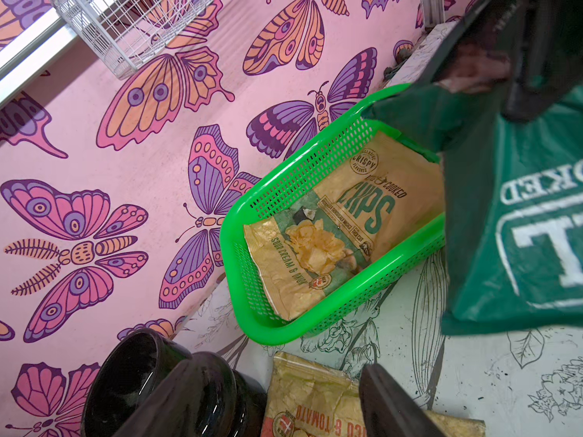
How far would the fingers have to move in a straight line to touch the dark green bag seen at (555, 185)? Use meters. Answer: 0.141
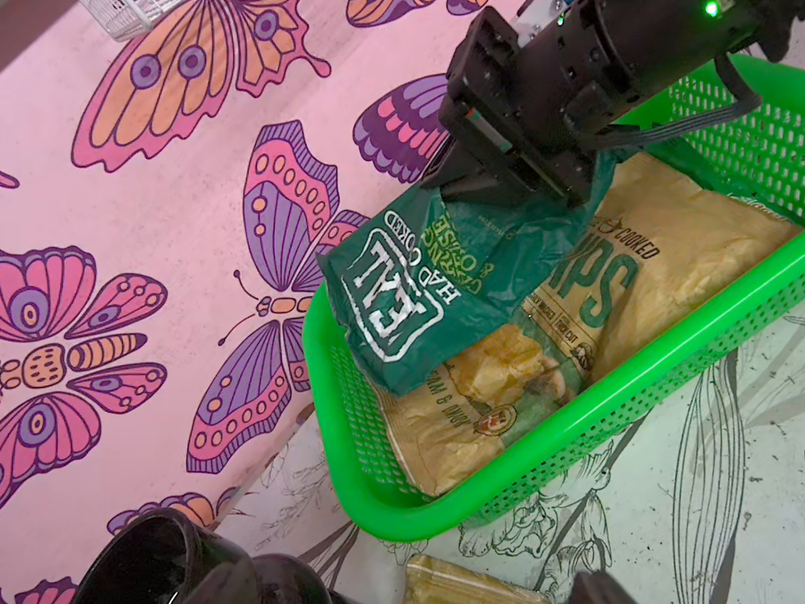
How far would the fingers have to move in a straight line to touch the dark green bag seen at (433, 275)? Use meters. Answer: 0.210
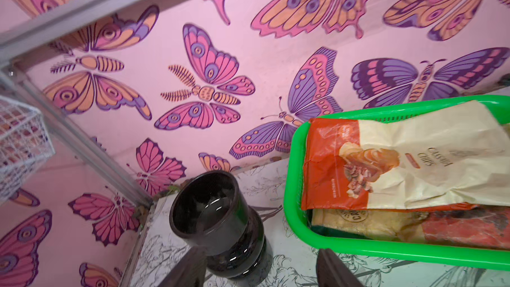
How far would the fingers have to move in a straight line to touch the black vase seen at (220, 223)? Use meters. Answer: 0.120
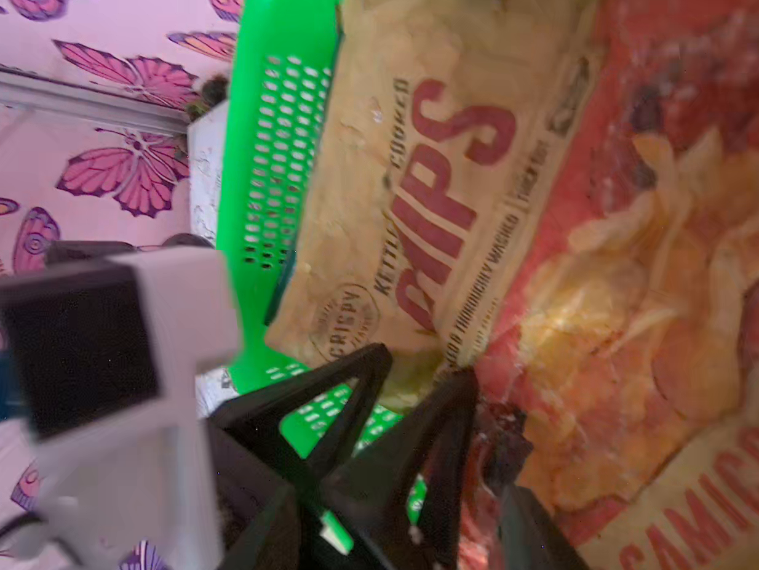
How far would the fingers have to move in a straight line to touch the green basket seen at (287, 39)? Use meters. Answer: 0.245
